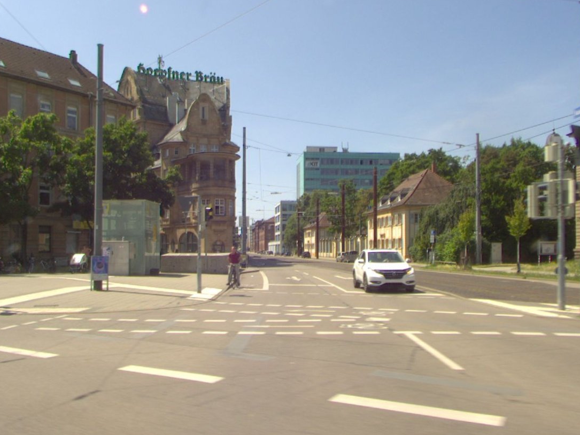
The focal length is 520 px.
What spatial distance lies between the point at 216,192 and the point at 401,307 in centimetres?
4667

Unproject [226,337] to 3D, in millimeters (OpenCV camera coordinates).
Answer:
(-1123, 2046, 9182)

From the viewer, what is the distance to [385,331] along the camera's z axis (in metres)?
9.96

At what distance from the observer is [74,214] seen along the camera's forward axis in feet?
130

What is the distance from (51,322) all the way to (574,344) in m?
10.2

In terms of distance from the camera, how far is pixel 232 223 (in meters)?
60.7

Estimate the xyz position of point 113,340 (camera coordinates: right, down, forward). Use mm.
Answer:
(-2992, 2002, 8634)

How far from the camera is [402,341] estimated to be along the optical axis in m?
8.61

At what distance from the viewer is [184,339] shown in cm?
891

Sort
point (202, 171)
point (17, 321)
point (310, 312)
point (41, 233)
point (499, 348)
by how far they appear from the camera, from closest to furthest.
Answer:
1. point (499, 348)
2. point (17, 321)
3. point (310, 312)
4. point (41, 233)
5. point (202, 171)

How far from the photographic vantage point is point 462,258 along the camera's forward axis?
54508mm

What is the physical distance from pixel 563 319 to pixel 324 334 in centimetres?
560

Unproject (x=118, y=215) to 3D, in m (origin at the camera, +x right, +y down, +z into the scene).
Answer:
(-9.77, -0.14, 29.29)

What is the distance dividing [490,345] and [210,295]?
1264 cm

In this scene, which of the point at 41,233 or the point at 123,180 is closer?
the point at 123,180

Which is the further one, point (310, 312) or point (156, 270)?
point (156, 270)

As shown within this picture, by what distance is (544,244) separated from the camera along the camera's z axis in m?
52.7

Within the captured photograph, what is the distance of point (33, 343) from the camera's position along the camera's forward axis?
8420mm

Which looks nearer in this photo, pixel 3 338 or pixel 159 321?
pixel 3 338

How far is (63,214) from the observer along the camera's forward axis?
40.0 m

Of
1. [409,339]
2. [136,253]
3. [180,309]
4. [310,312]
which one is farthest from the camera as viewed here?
[136,253]

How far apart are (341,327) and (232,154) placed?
194 ft

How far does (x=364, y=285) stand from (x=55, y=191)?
35.4 metres
